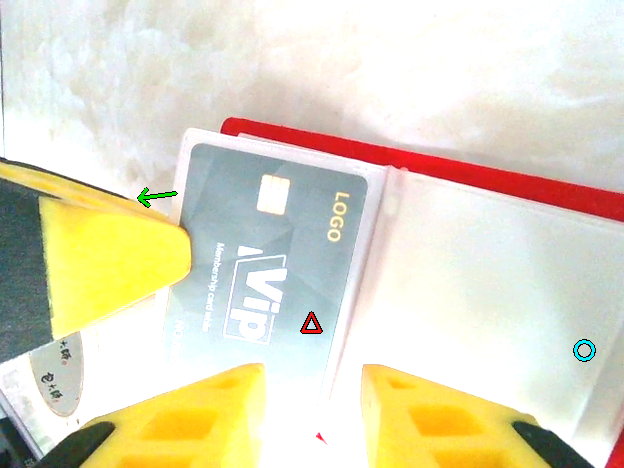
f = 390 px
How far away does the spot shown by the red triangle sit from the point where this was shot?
About 0.117 m

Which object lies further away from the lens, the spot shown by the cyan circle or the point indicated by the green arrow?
The point indicated by the green arrow

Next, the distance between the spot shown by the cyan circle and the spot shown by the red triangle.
About 0.070 m

